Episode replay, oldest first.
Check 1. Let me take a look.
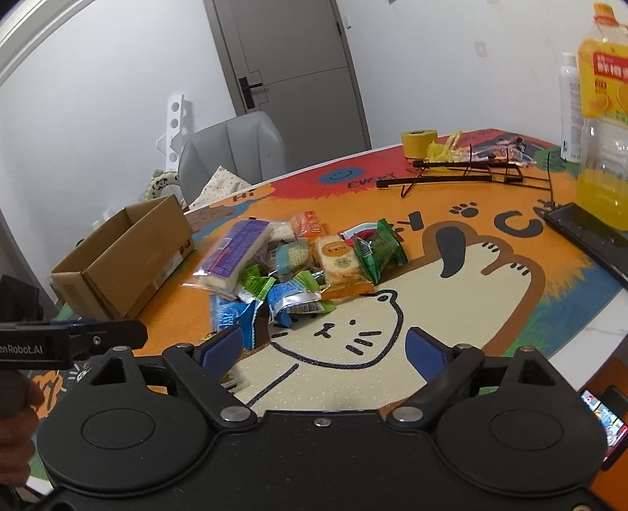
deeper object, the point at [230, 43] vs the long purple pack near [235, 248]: point at [230, 43]
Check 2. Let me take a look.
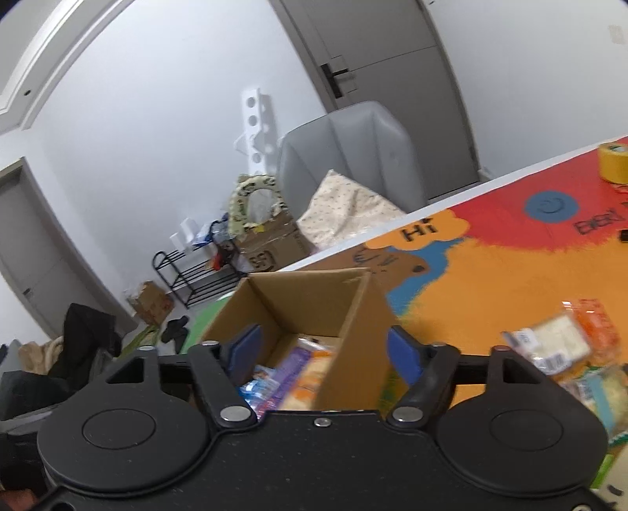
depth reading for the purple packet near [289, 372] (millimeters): 264
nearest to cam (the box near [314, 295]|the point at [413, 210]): box near [314, 295]
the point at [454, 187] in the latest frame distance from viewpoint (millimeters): 1894
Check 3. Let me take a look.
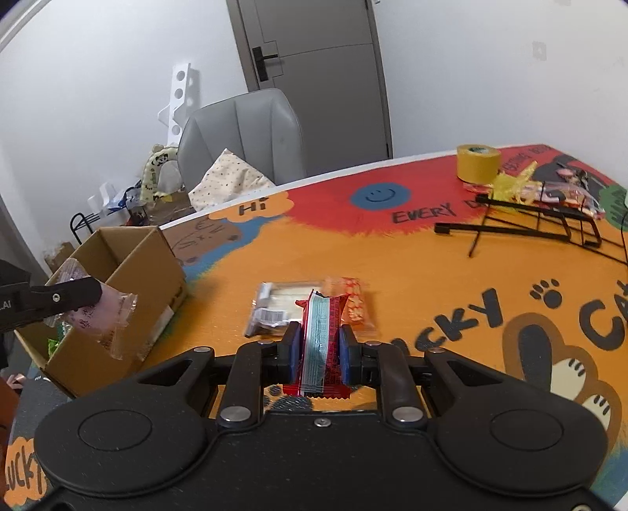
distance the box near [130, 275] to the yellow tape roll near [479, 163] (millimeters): 500
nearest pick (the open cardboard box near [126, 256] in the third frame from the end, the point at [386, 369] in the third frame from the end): point at [386, 369] in the third frame from the end
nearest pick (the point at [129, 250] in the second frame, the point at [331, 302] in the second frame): point at [331, 302] in the second frame
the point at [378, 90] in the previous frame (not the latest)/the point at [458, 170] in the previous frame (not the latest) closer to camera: point at [378, 90] in the previous frame (not the latest)
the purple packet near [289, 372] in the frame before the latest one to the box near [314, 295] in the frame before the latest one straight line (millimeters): 80
